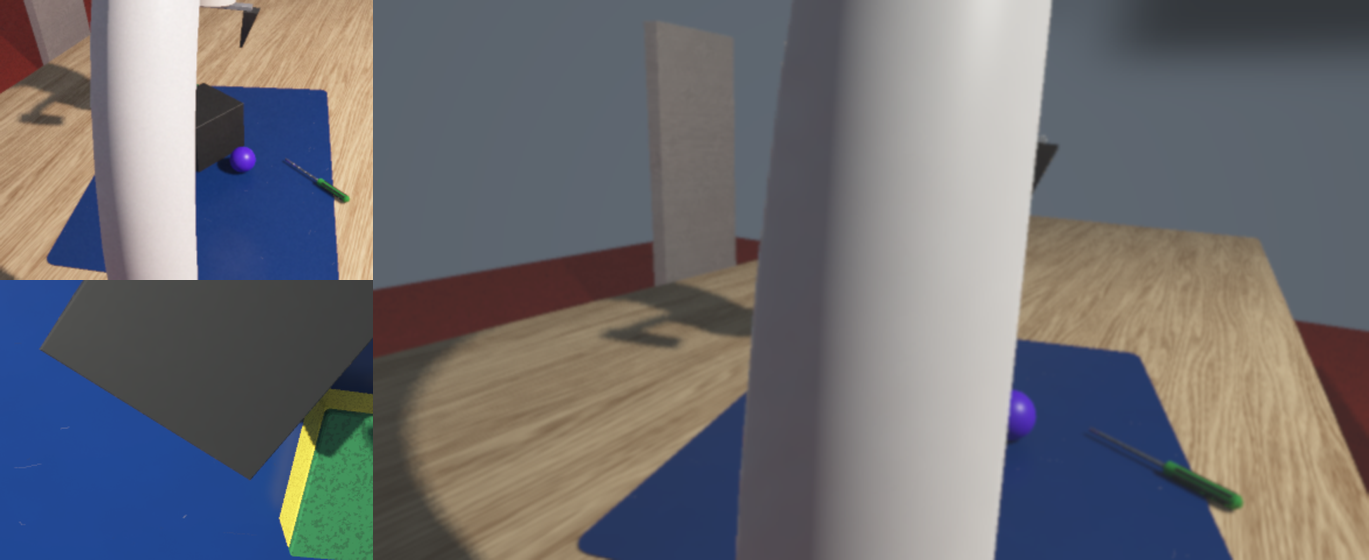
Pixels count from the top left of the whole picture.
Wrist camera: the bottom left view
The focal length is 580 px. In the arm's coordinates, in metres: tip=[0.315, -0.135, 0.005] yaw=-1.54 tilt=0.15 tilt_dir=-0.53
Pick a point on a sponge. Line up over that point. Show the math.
Sponge: at (353, 477)
Where the gripper would land: (198, 368)
Error right in the image ~ 0.082 m
Error up in the image ~ -0.084 m
Image right, in the arm's axes = (cos(yaw), sin(yaw)) = (cos(-1.54), sin(-1.54)) = (0.031, -1.000)
Image up, in the arm's axes = (-sin(yaw), cos(yaw)) = (1.000, 0.031)
Move = error right * image right + error up * image up = 0.082 * (0.031, -1.000) + (-0.084) * (1.000, 0.031) = (-0.081, -0.085) m
New position = tip + move = (0.315, -0.135) + (-0.081, -0.085) = (0.234, -0.220) m
Length of the move = sqrt((-0.081)**2 + (-0.085)**2) = 0.117 m
Lined up already (within 0.02 m)? 0.117 >= 0.02, so no
